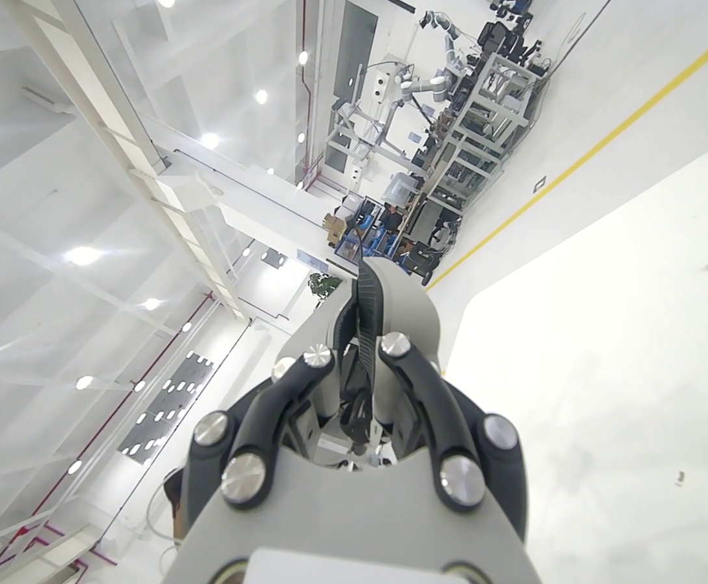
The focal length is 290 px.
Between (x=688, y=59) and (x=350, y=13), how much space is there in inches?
207.51

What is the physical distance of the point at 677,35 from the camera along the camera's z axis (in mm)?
1564

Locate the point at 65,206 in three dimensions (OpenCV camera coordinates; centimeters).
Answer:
(-323.9, -97.8, 322.9)

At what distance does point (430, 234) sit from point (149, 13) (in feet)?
13.214

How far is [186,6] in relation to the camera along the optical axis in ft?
10.038

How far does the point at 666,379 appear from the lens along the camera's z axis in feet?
0.925

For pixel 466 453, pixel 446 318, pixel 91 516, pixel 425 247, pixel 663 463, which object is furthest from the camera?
pixel 91 516

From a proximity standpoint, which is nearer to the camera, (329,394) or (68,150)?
(329,394)

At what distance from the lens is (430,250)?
13.474ft

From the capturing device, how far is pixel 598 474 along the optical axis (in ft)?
0.991

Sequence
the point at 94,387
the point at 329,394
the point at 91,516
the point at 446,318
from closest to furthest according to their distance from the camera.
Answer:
the point at 329,394, the point at 446,318, the point at 94,387, the point at 91,516

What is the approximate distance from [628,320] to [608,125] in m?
2.328

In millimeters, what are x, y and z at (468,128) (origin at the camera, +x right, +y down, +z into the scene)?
(1563, -2245, 3767)

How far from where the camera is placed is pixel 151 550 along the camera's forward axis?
5440 millimetres

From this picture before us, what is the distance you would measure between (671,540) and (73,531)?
817.8 centimetres

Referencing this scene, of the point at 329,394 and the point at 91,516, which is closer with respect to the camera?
the point at 329,394

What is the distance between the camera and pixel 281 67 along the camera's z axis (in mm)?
4633

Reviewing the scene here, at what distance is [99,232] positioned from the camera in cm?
373.7

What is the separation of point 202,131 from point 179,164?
0.708m

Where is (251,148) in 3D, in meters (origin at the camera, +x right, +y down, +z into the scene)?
(-1.805, -2.548, 4.940)

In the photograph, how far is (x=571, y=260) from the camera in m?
0.488

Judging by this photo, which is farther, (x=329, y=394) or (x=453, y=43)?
(x=453, y=43)

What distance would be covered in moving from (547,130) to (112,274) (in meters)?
5.773
